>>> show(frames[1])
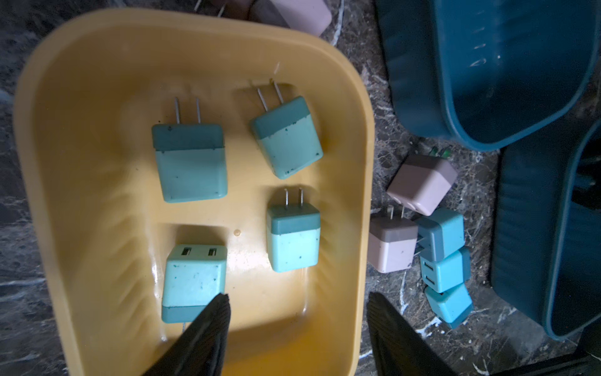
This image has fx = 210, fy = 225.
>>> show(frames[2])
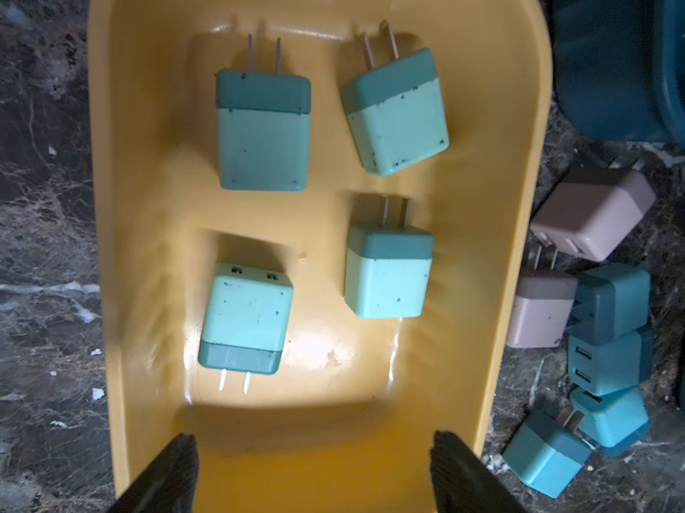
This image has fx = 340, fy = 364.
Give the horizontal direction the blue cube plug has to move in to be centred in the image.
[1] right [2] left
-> 2
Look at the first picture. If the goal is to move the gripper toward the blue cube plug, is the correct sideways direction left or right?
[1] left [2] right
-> 1
